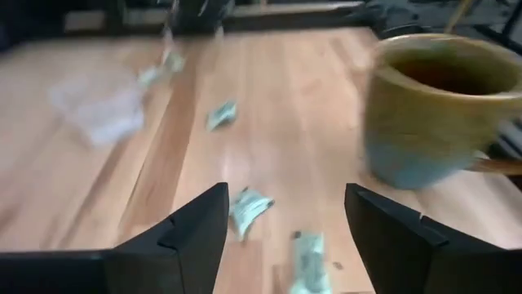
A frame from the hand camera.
How far away from the fingertips is the mug?
[A] 37 mm
[B] 129 mm
[C] 20 mm
[D] 69 mm
[B] 129 mm
Side offset from my fingertips to the small green-and-white wrapper at (250, 203)?
[A] left 24 mm
[B] right 24 mm
[A] left 24 mm
If I'm looking through this camera, how far away is the small green-and-white wrapper at (250, 203)?
[A] 109 mm
[B] 236 mm
[B] 236 mm
